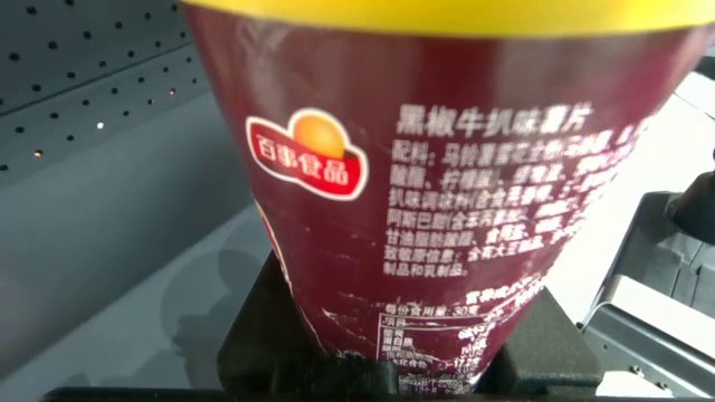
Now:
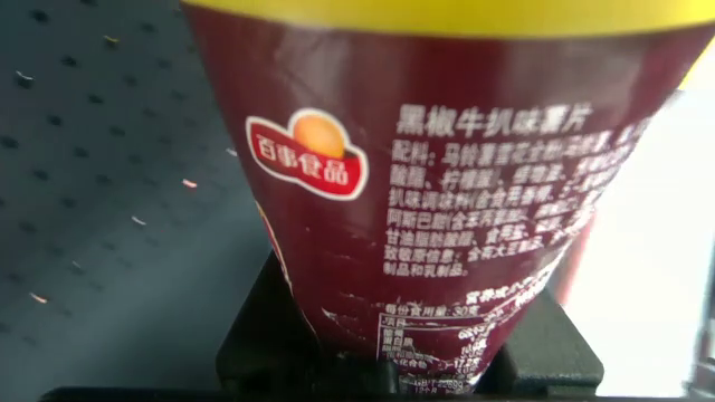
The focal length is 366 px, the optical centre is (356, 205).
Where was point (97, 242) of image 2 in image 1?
[74, 90]
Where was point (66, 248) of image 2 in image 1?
[45, 85]
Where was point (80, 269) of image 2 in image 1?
[56, 110]
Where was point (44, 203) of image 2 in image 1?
[29, 35]
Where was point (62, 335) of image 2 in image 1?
[32, 163]
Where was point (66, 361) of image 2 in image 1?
[33, 182]
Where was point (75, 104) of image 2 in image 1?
out of view
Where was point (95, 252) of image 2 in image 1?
[71, 99]
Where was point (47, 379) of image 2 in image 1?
[15, 192]
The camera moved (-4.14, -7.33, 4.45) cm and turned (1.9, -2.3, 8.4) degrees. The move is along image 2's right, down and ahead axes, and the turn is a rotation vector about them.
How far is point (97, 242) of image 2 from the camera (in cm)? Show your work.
Match in image 1: (74, 90)
Lens distortion: small
Corrected for the turn = (74, 90) rotated by (-1.9, 2.3, -8.4) degrees = (87, 146)
Parallax in y = 146 - 242 = -96 px
Pixels from centre = 146 - 205 = -59 px
Depth = (focal length * move down - pixels from centre * move ahead) / parallax = (366 * (-7.33) - (-59) * 4.45) / (-96) = (-2682.78 - (-262.55)) / (-96) = -2420.23 / (-96) = 25.2 cm
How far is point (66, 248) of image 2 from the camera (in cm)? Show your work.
Match in image 1: (45, 85)
Lens distortion: small
Corrected for the turn = (45, 85) rotated by (-1.9, 2.3, -8.4) degrees = (59, 146)
Parallax in y = 146 - 248 = -102 px
Pixels from centre = 146 - 205 = -59 px
Depth = (focal length * move down - pixels from centre * move ahead) / parallax = (366 * (-7.33) - (-59) * 4.45) / (-102) = (-2682.78 - (-262.55)) / (-102) = -2420.23 / (-102) = 23.7 cm
